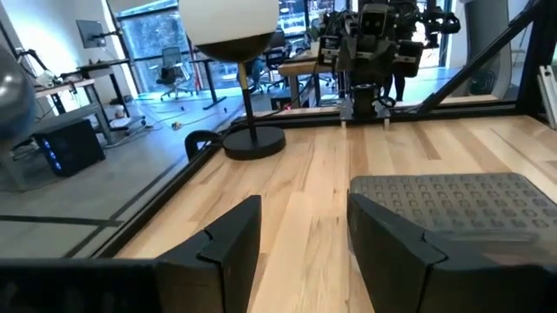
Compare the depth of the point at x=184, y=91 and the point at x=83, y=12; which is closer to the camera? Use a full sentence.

Comparing the point at x=184, y=91 with the point at x=83, y=12, the nearer to the camera is the point at x=83, y=12.

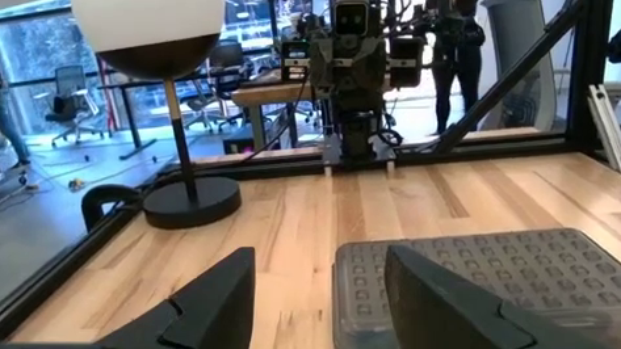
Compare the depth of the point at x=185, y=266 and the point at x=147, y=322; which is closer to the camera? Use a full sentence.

Comparing the point at x=185, y=266 with the point at x=147, y=322, the nearer to the camera is the point at x=147, y=322.

